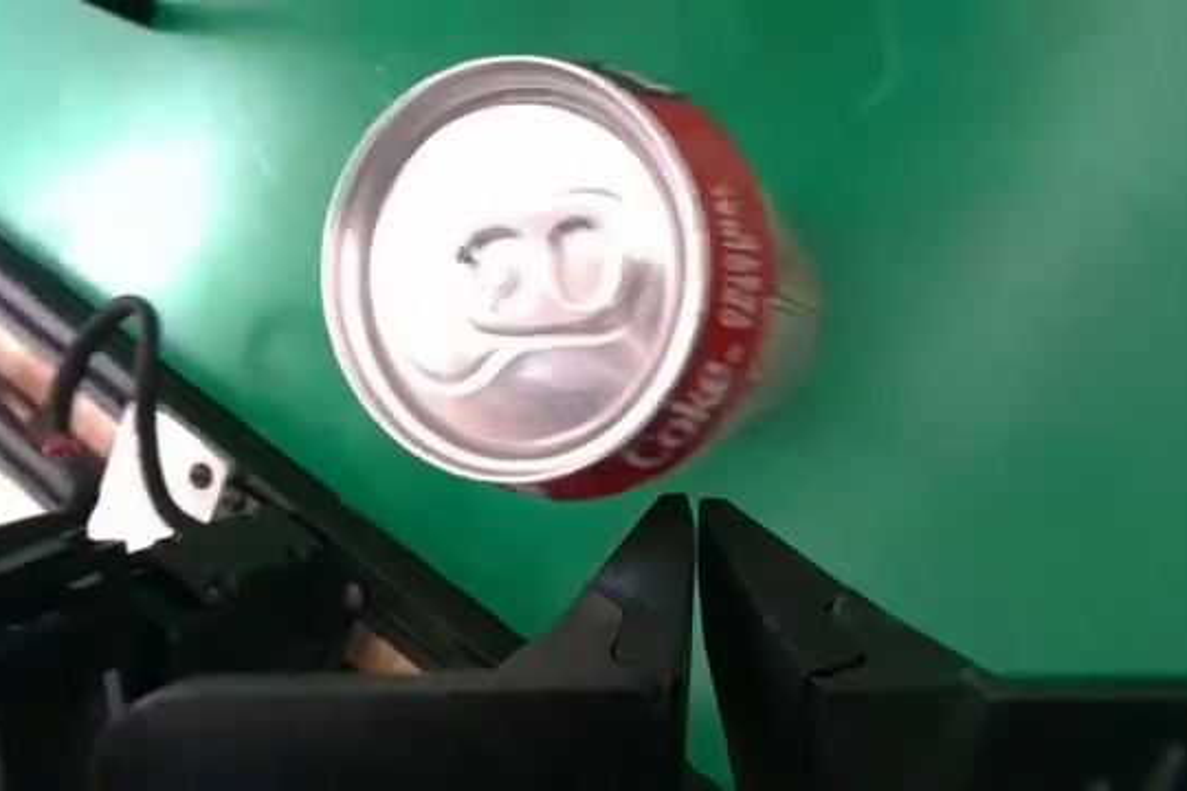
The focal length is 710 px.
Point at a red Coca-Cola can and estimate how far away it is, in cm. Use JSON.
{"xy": [574, 297], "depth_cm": 8.9}
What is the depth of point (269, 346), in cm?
25.5
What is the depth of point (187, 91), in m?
0.256
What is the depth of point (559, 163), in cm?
8.8
